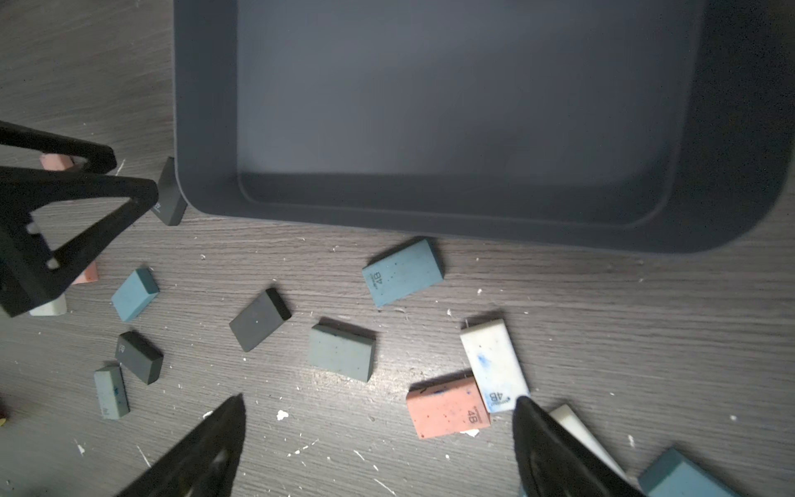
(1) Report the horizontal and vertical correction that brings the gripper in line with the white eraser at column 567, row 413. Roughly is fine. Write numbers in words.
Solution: Right: ten centimetres, down: five centimetres.
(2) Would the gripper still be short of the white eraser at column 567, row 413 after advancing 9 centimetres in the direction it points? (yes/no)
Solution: No.
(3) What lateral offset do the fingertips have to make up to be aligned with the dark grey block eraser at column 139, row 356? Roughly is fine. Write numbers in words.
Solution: Left: twenty-two centimetres.
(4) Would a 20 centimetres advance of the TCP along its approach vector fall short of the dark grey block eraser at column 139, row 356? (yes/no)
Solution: No.
